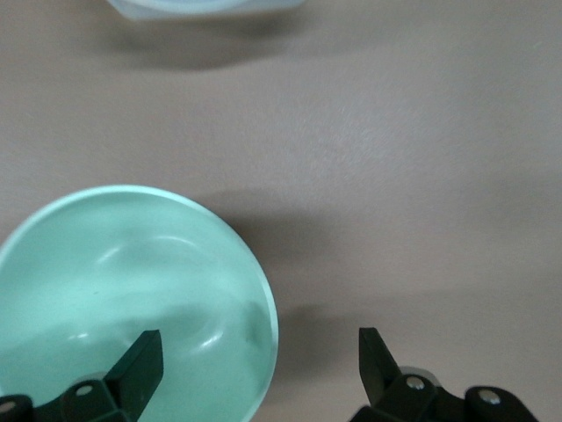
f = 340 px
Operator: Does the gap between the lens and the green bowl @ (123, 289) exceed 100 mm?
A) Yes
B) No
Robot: A
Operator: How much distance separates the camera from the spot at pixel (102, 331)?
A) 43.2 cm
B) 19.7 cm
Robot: B
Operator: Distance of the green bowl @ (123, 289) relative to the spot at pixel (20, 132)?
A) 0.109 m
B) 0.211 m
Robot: A
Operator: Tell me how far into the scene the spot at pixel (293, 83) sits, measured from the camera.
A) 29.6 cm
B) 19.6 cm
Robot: B
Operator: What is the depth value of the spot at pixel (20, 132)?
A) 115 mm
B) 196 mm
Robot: B
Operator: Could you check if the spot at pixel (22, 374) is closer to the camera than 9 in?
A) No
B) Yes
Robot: B
